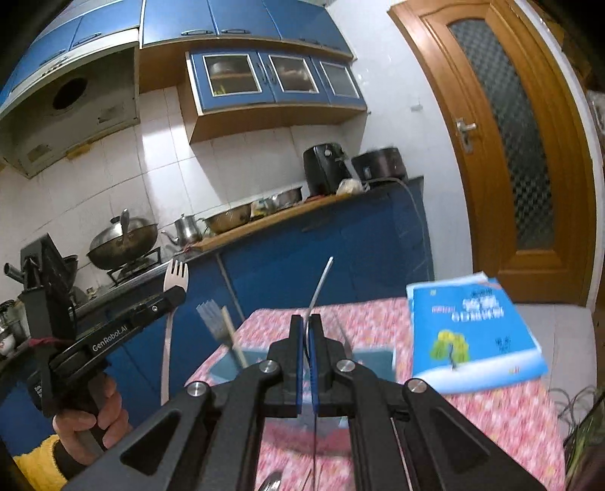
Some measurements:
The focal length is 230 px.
From the viewpoint of this photo, point 436,140 is 1045 mm away.
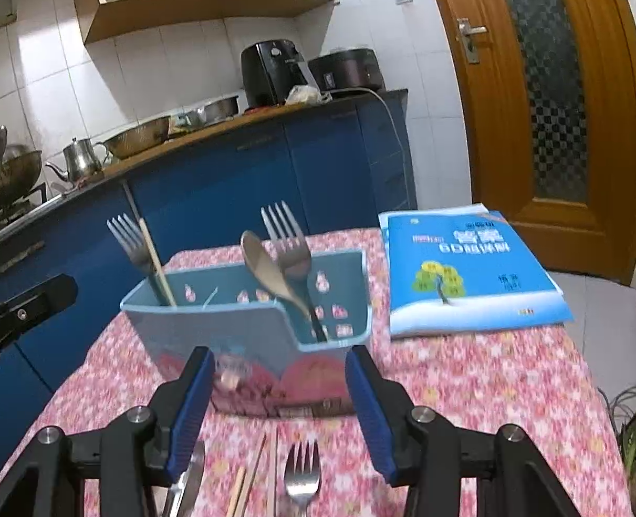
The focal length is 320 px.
From the viewpoint of this photo, point 204,28 is 1071 mm away.
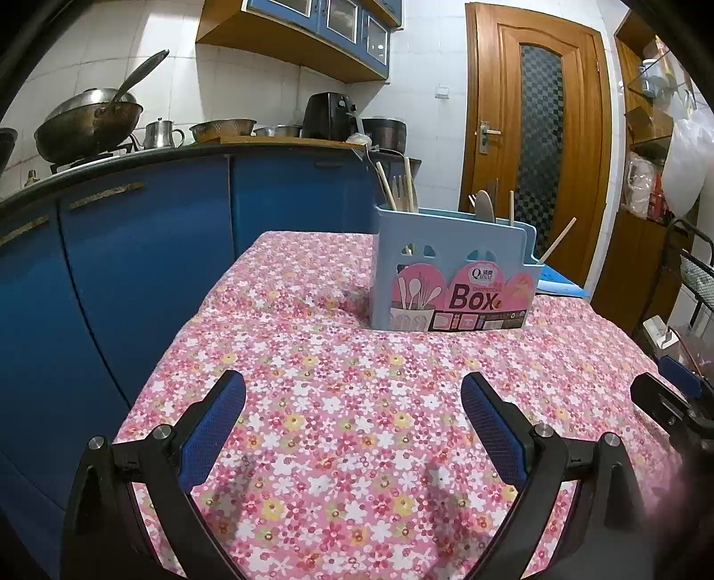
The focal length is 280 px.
From the viewpoint of this photo, point 373,299 is 270 mm away.
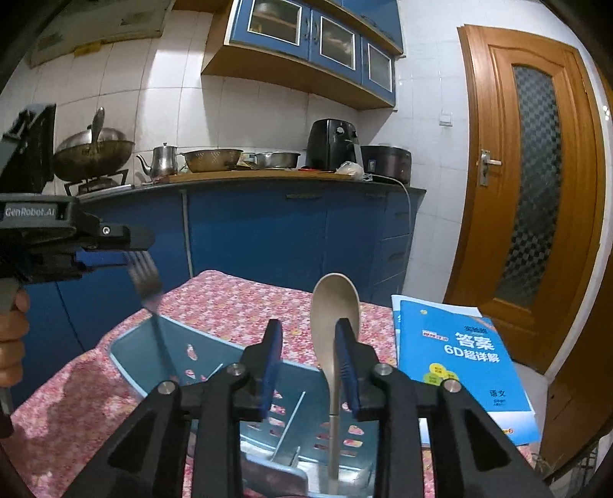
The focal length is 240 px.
From the viewpoint of this photo, point 483,215 is 893 mm away.
